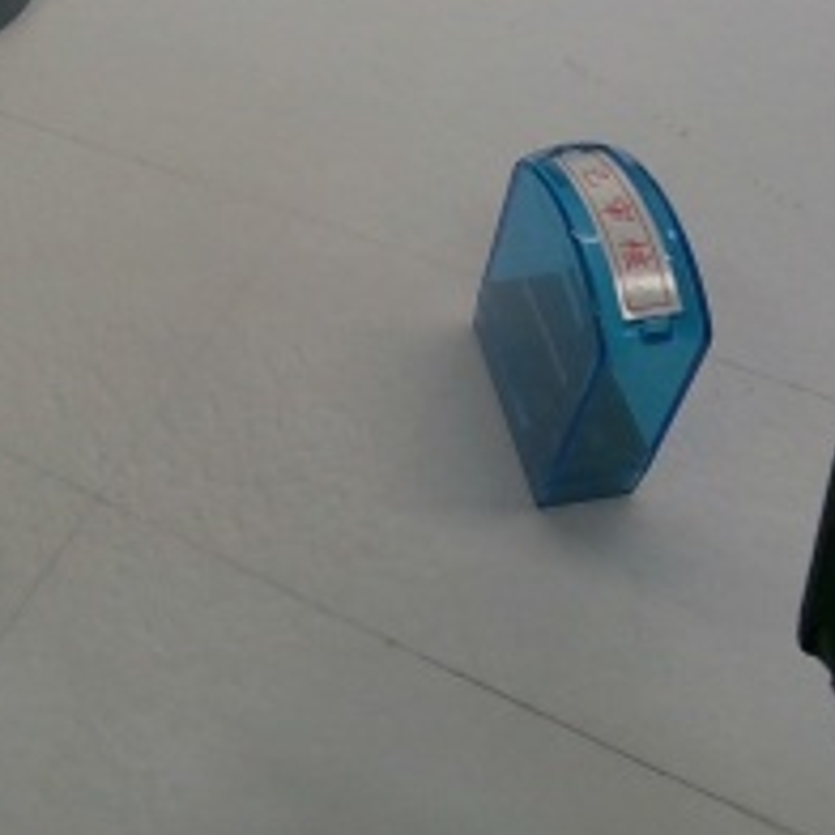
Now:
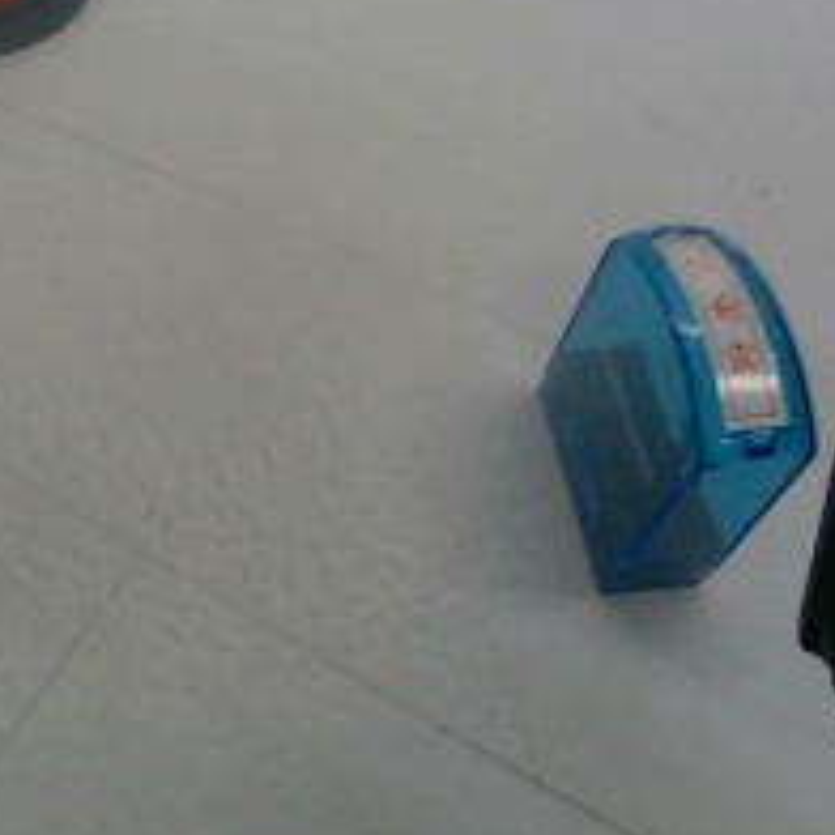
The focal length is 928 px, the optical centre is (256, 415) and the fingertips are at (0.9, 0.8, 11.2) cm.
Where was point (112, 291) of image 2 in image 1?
[62, 261]
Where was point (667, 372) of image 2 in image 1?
[574, 285]
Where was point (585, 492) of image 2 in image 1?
[517, 411]
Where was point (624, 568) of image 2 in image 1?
[553, 477]
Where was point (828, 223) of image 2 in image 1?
[747, 153]
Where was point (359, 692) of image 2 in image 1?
[309, 612]
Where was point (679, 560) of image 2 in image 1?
[608, 468]
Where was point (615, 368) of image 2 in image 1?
[534, 294]
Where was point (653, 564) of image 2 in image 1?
[584, 473]
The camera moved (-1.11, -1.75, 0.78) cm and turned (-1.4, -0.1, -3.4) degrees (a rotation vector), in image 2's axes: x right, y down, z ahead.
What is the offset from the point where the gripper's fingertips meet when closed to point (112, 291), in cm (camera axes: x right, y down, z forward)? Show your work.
In image 1: (62, 261)
Lens distortion: small
Without the rotation = (62, 261) rotated by (1.4, 0.1, 3.4) degrees = (73, 226)
Parallax in y = 226 − 291 = -65 px
Pixels from centre = 226 − 415 = -189 px
Depth = (focal length × move down − pixels from centre × move ahead) / parallax = (928 × (-1.75) − (-189) × 0.78) / (-65) = (-1624 − (-147.42)) / (-65) = -1476.58 / (-65) = 22.7 cm
Right of the camera = (x − centre x) × depth / focal length = (112 − 256) × 22.7 / 928 = -3.5 cm
Down from the camera = (y − centre y) × depth / focal length = (291 − 415) × 22.7 / 928 = -3.0 cm
From the fingertips = (right, down, depth) − fingertips = (-3.5, -3.0, 22.7) − (0.9, 0.8, 11.2) = (-4.4, -3.8, 11.5) cm
Is that point where the fingertips would close? no
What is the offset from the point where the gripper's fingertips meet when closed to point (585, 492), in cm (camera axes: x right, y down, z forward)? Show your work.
In image 1: (517, 411)
Lens distortion: small
Without the rotation = (517, 411) rotated by (1.4, 0.1, 3.4) degrees = (519, 404)
Parallax in y = 404 − 492 = -88 px
Pixels from centre = 404 − 415 = -11 px
Depth = (focal length × move down − pixels from centre × move ahead) / parallax = (928 × (-1.75) − (-11) × 0.78) / (-88) = (-1624 − (-8.58)) / (-88) = -1615.42 / (-88) = 18.4 cm
Right of the camera = (x − centre x) × depth / focal length = (585 − 256) × 18.4 / 928 = 6.5 cm
Down from the camera = (y − centre y) × depth / focal length = (492 − 415) × 18.4 / 928 = 1.5 cm
From the fingertips = (right, down, depth) − fingertips = (6.5, 1.5, 18.4) − (0.9, 0.8, 11.2) = (5.6, 0.7, 7.2) cm
Is that point where the fingertips would close? no
